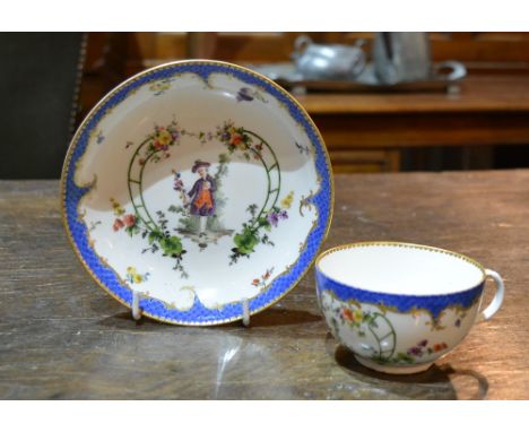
Q: How long is the teacup physically?
A: 8.7 cm
Q: Which is further into the scene, the metal jug at <409, 59> or the teacup?
A: the metal jug
Q: What would the cup foot measure tip to tip?
A: 3.4 cm
Q: How wide does the porcelain saucer measure?
A: 14.4 cm
Q: Camera-to-cup foot range?
A: 63.9 cm
